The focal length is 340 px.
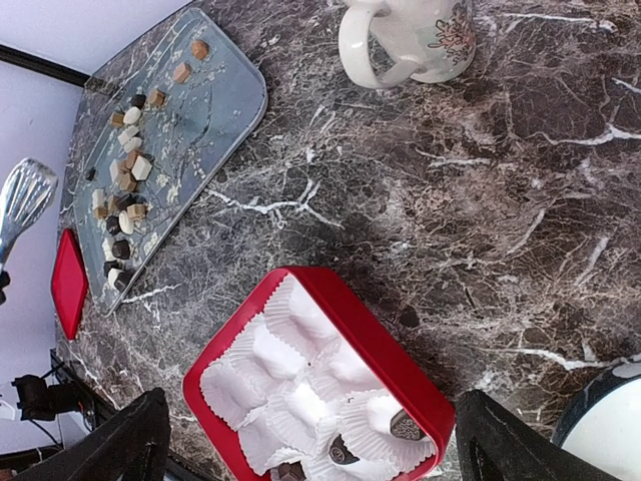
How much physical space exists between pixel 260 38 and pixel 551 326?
1.370 ft

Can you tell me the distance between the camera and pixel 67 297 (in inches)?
23.78

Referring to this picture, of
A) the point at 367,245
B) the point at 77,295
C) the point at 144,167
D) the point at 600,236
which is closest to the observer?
the point at 600,236

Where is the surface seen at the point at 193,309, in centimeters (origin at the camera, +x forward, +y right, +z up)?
(37.8, -13.6, -7.9)

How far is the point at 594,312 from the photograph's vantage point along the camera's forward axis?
180 millimetres

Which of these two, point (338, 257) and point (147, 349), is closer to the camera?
point (338, 257)

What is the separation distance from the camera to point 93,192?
1.696 feet

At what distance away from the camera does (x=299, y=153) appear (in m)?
0.32

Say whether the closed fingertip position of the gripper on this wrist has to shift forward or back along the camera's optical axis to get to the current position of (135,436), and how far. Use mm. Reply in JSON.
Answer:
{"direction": "back", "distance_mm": 22}

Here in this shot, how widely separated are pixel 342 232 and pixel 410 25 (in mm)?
172

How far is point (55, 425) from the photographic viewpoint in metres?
0.66

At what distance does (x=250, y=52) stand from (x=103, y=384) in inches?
23.11

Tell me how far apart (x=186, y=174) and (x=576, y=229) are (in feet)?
1.32

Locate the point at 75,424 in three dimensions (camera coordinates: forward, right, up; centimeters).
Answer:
(59.0, -54.9, -42.7)

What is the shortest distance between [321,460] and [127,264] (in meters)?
0.38

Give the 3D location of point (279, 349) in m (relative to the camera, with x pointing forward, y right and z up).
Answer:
(0.307, -0.029, -0.100)

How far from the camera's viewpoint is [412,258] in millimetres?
256

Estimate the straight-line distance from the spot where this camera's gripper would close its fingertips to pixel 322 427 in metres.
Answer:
0.19

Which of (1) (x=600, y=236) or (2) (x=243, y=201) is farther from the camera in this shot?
(2) (x=243, y=201)

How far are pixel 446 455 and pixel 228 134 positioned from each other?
38.0cm

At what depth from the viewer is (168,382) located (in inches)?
15.69

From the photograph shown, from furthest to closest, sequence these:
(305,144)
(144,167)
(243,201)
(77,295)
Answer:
1. (77,295)
2. (144,167)
3. (243,201)
4. (305,144)

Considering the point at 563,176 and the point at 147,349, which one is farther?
the point at 147,349

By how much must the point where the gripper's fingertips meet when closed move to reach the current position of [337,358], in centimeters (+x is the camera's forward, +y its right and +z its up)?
(15.8, 1.9, -3.7)

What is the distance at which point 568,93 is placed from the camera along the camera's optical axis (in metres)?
0.20

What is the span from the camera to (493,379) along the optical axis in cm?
21.3

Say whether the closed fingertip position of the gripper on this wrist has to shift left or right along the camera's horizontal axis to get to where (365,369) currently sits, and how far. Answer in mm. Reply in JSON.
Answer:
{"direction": "right", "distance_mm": 39}
